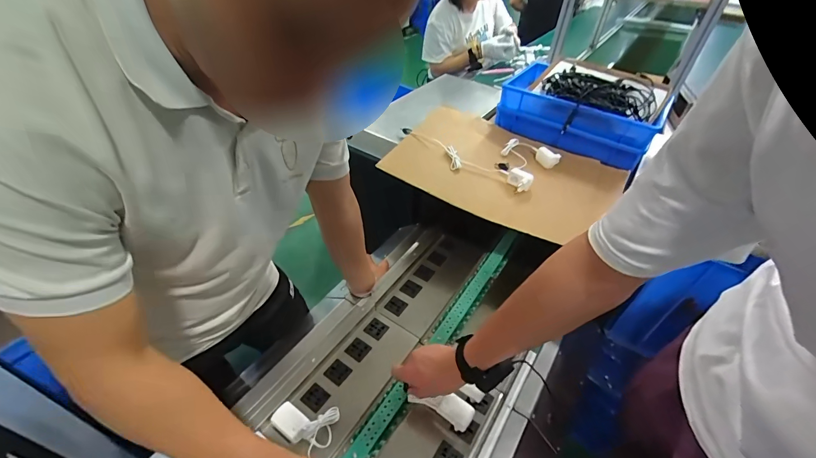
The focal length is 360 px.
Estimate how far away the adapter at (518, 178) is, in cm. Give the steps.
Opposite edges: (507, 173), (531, 184)
True size ≈ 6.7 cm
Apparent size = √((531 − 507)² + (184 − 173)²) = 26 px
Depth = focal length × true size ÷ apparent size = 360 × 6.7 ÷ 26 = 92.8 cm
